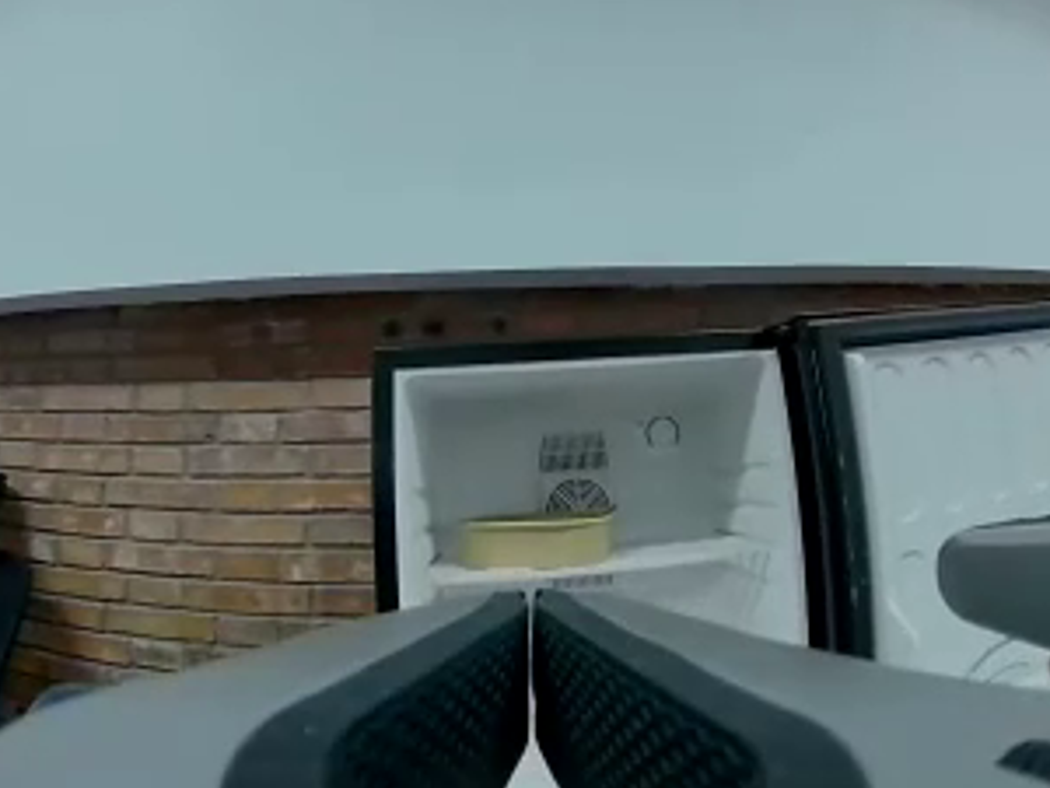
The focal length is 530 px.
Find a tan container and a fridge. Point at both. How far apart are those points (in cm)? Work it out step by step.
Tan container: at (509, 544), depth ≈ 53.0 cm
Fridge: at (789, 474), depth ≈ 48.0 cm
Offset in the image plane ≈ 28.9 cm
Depth offset = 53.0 - 48.0 = 5.0 cm
Total distance = √(offset in the image plane² + depth offset²) = √(28.9² + 5.0²) = 29.3 cm
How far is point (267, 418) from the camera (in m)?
0.895
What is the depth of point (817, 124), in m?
0.980
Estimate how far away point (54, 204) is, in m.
0.833
